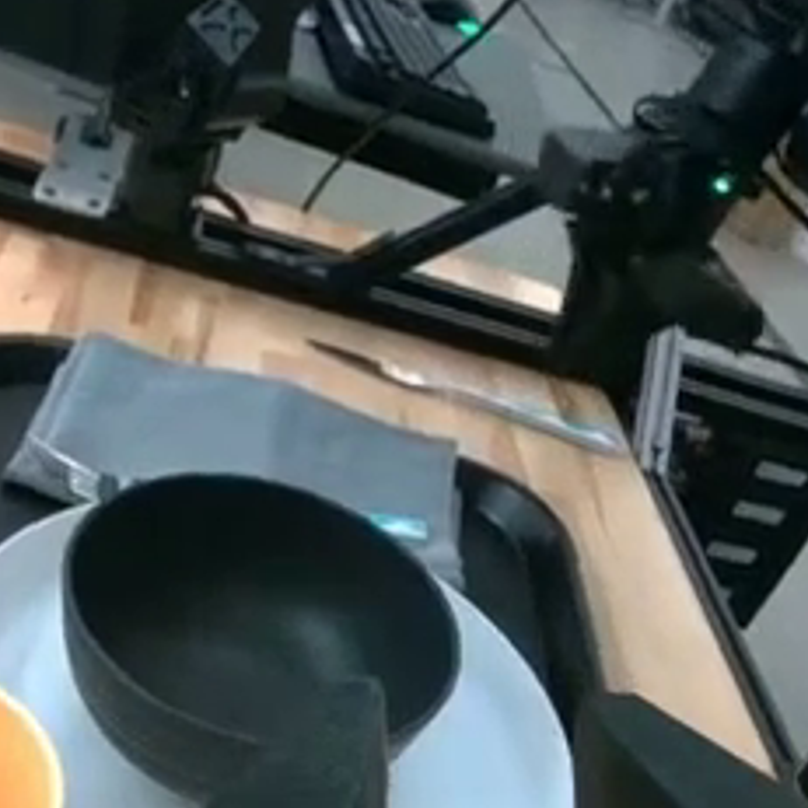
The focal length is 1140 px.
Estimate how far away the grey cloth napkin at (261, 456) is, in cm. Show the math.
Actual size ≈ 23.3 cm
Edge pixels: (40, 409), (457, 498)
Size in pixels = √((457 − 40)² + (498 − 409)²) = 426 px
Depth = focal length × actual size / size in pixels = 1140 × 23.3 / 426 = 62.4 cm
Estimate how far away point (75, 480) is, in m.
0.554
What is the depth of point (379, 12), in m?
1.248
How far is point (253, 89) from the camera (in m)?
0.739
